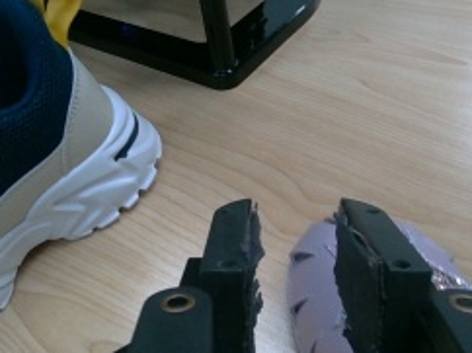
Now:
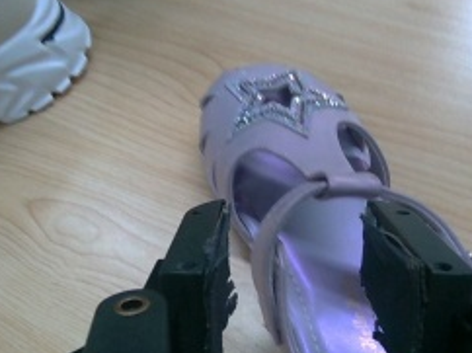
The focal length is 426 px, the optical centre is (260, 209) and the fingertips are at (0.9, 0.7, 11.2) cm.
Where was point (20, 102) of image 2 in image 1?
[86, 220]
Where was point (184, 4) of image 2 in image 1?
[257, 109]
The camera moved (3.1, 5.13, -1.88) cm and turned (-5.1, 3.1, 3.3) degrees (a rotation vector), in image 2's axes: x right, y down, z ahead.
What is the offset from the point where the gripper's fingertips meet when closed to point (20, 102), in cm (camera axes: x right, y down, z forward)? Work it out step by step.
Same point in image 1: (86, 220)
Lens distortion: small
Corrected for the turn = (86, 220) rotated by (5.1, -3.1, -3.3) degrees = (58, 193)
Disparity in y = 193 - 102 = 91 px
Pixels from centre = 193 - 209 = -16 px
Depth = (focal length * move down - pixels from centre * move ahead) / disparity = (426 * 5.13 - (-16) * (-1.88)) / 91 = (2185.38 - 30.08) / 91 = 2155.3 / 91 = 23.7 cm
Right of the camera: about -13.5 cm
Down from the camera: about -6.0 cm
From the fingertips = (right, down, depth) - fingertips = (-13.5, -6.0, 23.7) - (0.9, 0.7, 11.2) = (-14.4, -6.7, 12.5) cm
If I closed now, would that point be between the fingertips? no
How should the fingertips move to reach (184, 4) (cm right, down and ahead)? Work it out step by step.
Same point in image 1: (257, 109)
Lens distortion: small
Corrected for the turn = (257, 109) rotated by (5.1, -3.1, -3.3) degrees = (227, 69)
Disparity in y = 69 - 4 = 65 px
Pixels from centre = 69 - 209 = -140 px
Depth = (focal length * move down - pixels from centre * move ahead) / disparity = (426 * 5.13 - (-140) * (-1.88)) / 65 = (2185.38 - 263.2) / 65 = 1922.18 / 65 = 29.6 cm
Right of the camera = (x - centre x) * depth / focal length = (184 - 260) * 29.6 / 426 = -5.3 cm
Down from the camera = (y - centre y) * depth / focal length = (4 - 209) * 29.6 / 426 = -14.2 cm
From the fingertips = (right, down, depth) - fingertips = (-5.3, -14.2, 29.6) - (0.9, 0.7, 11.2) = (-6.2, -14.9, 18.4) cm
If I closed now, would that point be between the fingertips? no
